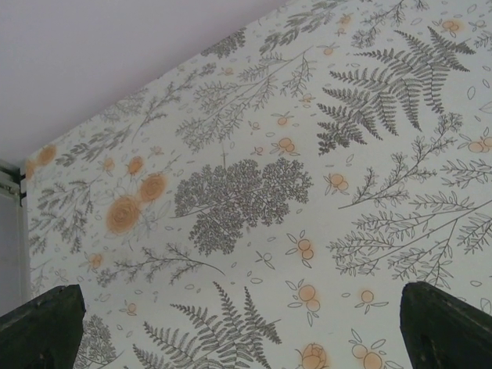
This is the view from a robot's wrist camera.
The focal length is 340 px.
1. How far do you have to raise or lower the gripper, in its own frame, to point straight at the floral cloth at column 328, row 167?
Move 41 mm down.
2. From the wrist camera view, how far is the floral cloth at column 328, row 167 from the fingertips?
214 mm away.
